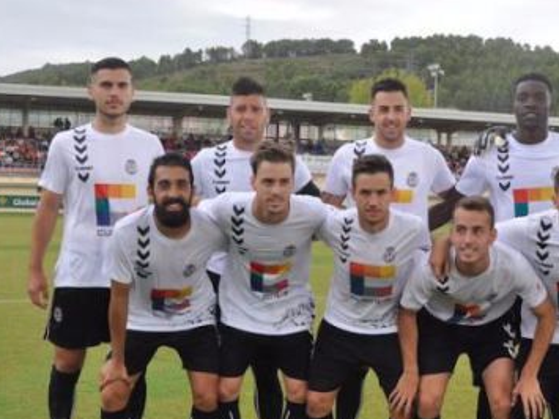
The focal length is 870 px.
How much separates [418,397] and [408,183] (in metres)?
1.38

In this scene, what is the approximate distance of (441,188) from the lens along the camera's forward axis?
548 cm

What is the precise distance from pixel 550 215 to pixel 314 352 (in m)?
1.52

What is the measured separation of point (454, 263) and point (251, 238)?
1117 mm

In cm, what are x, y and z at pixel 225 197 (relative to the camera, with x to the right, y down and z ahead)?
(-29, -6, 486)

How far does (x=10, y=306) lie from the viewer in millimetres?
12031

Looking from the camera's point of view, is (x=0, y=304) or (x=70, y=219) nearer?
(x=70, y=219)

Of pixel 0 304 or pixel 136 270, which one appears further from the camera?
pixel 0 304

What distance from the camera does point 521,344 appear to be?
478cm

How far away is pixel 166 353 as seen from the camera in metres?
8.62

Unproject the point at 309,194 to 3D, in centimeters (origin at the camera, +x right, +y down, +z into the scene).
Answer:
(19, -9, 539)

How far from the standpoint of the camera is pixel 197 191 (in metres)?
5.51

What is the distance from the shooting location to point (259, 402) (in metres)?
5.11

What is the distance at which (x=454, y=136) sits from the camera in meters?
63.4

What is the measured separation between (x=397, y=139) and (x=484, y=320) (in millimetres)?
1262

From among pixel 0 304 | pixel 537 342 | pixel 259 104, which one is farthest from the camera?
pixel 0 304

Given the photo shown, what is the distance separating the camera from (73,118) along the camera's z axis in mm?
57110

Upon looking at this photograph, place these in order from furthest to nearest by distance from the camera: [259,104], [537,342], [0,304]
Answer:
[0,304], [259,104], [537,342]

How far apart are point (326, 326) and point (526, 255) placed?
1.19 m

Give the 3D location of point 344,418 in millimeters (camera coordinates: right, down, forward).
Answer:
(383, 1239, 5079)

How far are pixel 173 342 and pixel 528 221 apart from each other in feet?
6.79

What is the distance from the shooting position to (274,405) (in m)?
5.08

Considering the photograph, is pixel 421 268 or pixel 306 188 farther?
pixel 306 188
